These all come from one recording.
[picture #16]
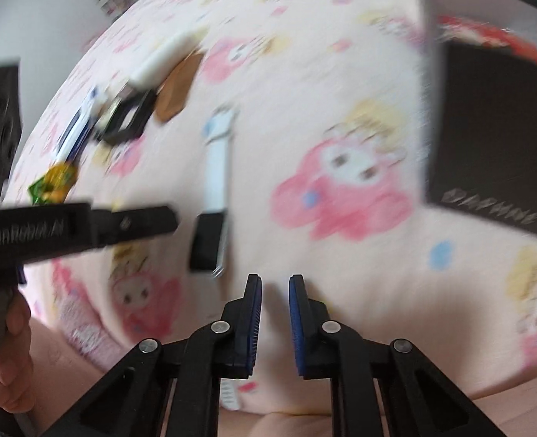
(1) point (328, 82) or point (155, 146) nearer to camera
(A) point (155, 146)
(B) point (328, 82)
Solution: (B) point (328, 82)
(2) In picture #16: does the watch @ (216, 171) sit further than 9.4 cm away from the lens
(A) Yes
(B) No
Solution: (A) Yes
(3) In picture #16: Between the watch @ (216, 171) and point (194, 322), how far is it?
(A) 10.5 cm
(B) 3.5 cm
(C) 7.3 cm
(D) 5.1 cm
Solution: (A) 10.5 cm
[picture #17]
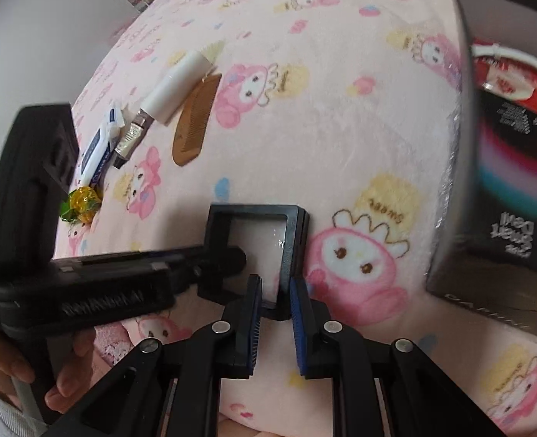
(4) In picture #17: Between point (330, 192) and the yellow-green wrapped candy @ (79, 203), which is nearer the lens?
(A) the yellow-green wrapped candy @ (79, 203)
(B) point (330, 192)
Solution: (B) point (330, 192)
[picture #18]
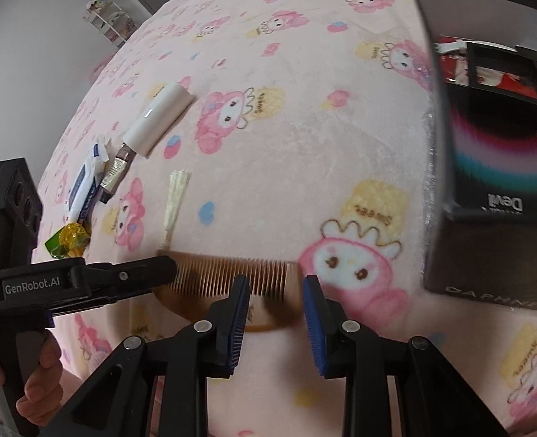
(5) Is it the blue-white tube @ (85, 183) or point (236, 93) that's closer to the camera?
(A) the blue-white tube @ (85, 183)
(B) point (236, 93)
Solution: (B) point (236, 93)
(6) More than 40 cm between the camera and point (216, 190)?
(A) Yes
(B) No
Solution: (B) No
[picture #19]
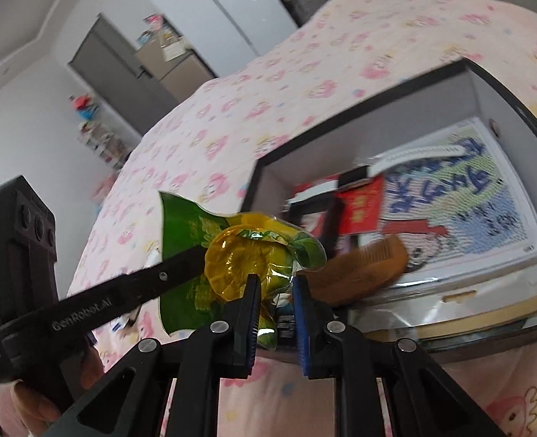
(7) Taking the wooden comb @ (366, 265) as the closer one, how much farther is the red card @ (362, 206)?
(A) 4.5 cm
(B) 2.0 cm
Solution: (A) 4.5 cm
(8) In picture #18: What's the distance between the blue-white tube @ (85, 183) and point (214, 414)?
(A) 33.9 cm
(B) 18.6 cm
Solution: (A) 33.9 cm
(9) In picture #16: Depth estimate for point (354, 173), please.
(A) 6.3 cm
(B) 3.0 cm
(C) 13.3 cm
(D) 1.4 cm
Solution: (C) 13.3 cm
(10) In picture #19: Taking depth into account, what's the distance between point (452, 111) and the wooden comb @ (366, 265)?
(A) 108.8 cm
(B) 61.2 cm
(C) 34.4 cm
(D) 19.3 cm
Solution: (D) 19.3 cm
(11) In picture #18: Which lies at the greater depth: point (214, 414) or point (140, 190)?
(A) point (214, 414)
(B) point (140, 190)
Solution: (B) point (140, 190)
